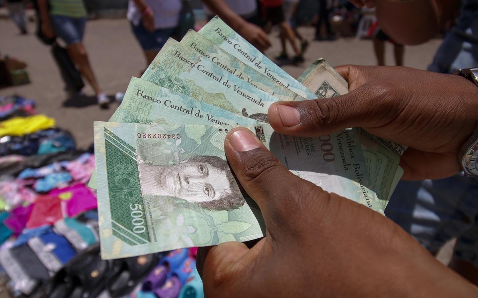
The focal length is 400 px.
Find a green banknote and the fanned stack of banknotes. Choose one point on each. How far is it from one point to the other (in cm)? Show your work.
Green banknote: pixel (202, 184), depth ~ 21.8 cm
Fanned stack of banknotes: pixel (189, 157), depth ~ 22.7 cm
Offset across the image ~ 1.6 cm
Depth offset = 22.7 - 21.8 = 0.9 cm
Distance = sqrt(offset across the image**2 + depth offset**2) = sqrt(1.6**2 + 0.9**2) = 1.8 cm
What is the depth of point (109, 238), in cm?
18.8
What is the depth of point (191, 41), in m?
0.250
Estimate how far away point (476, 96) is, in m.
0.245
